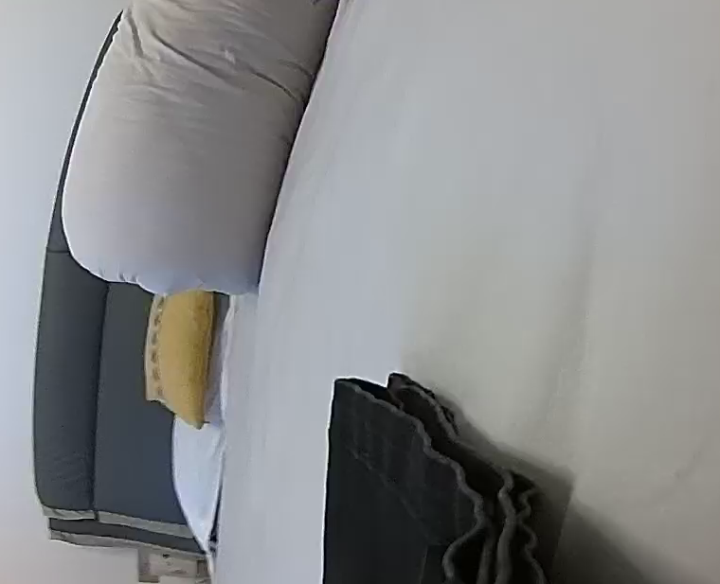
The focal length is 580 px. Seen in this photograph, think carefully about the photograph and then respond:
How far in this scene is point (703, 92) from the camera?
127mm

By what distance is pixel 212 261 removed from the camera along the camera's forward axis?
94.6 centimetres

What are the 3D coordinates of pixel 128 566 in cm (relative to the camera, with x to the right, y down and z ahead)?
(-97.4, 101.9, 202.1)

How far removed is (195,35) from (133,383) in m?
1.351

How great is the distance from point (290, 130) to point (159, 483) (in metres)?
1.467

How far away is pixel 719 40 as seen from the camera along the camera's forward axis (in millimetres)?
124

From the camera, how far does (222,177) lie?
3.016 feet

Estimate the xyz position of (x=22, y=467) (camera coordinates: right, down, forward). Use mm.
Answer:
(-1326, 574, 1903)

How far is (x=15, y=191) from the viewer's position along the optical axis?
1.899 metres

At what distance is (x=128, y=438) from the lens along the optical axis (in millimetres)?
1911

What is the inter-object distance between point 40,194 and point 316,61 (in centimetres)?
147.6

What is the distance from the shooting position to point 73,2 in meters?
1.934

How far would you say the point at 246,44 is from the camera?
0.904 meters

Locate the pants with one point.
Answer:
(477, 512)

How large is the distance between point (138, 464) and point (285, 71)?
151.9 centimetres

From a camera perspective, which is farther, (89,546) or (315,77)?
(89,546)

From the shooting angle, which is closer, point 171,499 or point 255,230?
point 255,230

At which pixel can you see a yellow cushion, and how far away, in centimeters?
(184,350), 150.5 centimeters
